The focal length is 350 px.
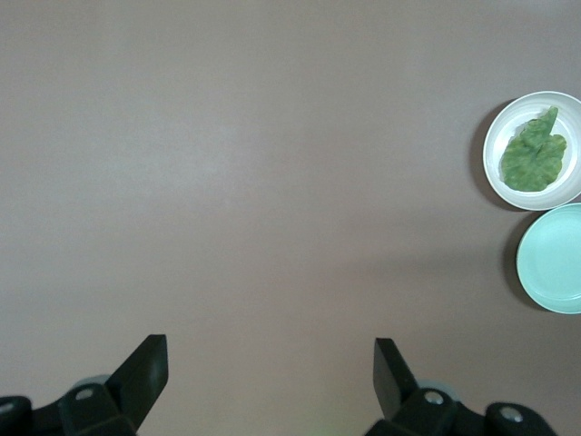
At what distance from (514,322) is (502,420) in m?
0.676

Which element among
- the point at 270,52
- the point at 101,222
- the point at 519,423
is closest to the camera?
the point at 519,423

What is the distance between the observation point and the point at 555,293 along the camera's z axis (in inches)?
25.03

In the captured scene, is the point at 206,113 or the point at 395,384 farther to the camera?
the point at 206,113

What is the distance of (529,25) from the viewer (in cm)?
59.0

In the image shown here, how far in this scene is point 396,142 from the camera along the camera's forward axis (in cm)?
61.9

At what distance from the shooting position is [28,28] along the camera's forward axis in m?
0.612

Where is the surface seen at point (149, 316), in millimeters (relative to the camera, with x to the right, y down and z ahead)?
(-275, 181, 670)

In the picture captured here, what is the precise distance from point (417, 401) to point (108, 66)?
70.8 centimetres

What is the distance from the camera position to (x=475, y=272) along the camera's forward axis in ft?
2.108

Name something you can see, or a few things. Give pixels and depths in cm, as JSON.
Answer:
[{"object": "lettuce", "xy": [536, 154], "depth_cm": 59.9}, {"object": "beige plate", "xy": [497, 144], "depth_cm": 61.0}]

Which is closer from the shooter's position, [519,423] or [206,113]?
[519,423]

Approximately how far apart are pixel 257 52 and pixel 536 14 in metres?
0.474

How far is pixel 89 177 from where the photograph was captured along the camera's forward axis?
640 mm

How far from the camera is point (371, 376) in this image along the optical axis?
2.202ft

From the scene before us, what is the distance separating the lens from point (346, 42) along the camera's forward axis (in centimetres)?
60.1

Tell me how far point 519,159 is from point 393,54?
284 millimetres

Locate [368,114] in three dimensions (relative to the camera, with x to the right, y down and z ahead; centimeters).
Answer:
(13.1, -18.7, 61.5)
